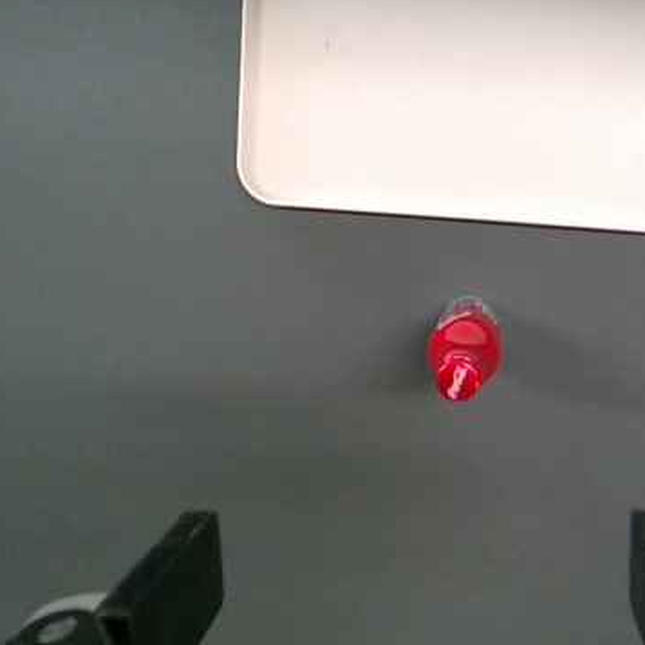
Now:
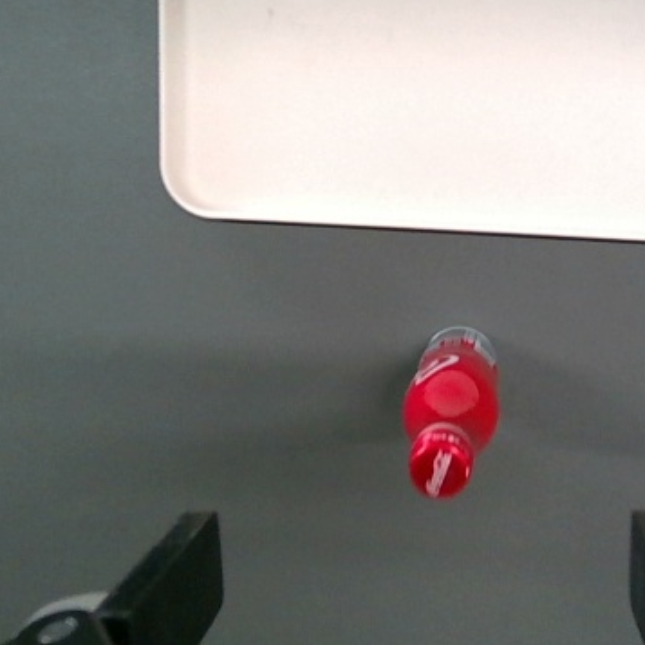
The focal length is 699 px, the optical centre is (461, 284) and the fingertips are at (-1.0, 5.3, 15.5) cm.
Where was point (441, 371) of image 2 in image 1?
[457, 320]
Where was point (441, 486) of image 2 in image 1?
[458, 391]
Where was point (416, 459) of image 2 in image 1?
[439, 374]
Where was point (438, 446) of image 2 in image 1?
[456, 362]
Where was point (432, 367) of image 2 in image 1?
[450, 318]
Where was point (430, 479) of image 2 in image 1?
[450, 386]
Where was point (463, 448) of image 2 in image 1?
[475, 367]
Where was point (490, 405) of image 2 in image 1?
[495, 348]
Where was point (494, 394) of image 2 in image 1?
[497, 342]
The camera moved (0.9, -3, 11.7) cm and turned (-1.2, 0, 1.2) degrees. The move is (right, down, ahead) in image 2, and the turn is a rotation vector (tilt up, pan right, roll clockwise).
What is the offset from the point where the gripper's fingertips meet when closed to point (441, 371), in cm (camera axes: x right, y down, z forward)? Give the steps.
Same point in image 1: (457, 320)
Lens distortion: small
With the camera's turn undone = (457, 320) rotated by (1.2, 0, -1.2) degrees = (458, 305)
Shift in y = 305 − 371 = -66 px
Pixels from centre = 305 − 284 = 21 px
Depth = (focal length × move down − pixels from centre × move ahead) / shift = (699 × (-3) − 21 × 11.7) / (-66) = (-2097 − 245.7) / (-66) = -2342.7 / (-66) = 35.5 cm
Right of the camera = (x − centre x) × depth / focal length = (441 − 461) × 35.5 / 699 = -1.0 cm
Down from the camera = (y − centre y) × depth / focal length = (371 − 284) × 35.5 / 699 = 4.4 cm
Offset = (right, down, depth) − fingertips = (-1.0, 4.4, 35.5) − (-1.0, 5.3, 15.5) = (0.0, -0.9, 20.0) cm
If I closed now, would that point be between the fingertips? no
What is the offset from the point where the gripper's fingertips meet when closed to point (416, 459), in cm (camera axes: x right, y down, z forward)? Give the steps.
Same point in image 1: (439, 374)
Lens distortion: small
With the camera's turn undone = (439, 374) rotated by (1.2, 0, -1.2) degrees = (441, 360)
Shift in y = 360 − 459 = -99 px
Pixels from centre = 360 − 284 = 76 px
Depth = (focal length × move down − pixels from centre × move ahead) / shift = (699 × (-3) − 76 × 11.7) / (-99) = (-2097 − 889.2) / (-99) = -2986.2 / (-99) = 30.2 cm
Right of the camera = (x − centre x) × depth / focal length = (416 − 461) × 30.2 / 699 = -1.9 cm
Down from the camera = (y − centre y) × depth / focal length = (459 − 284) × 30.2 / 699 = 7.6 cm
Offset = (right, down, depth) − fingertips = (-1.9, 7.6, 30.2) − (-1.0, 5.3, 15.5) = (-0.9, 2.3, 14.7) cm
If I closed now, would that point be between the fingertips? no
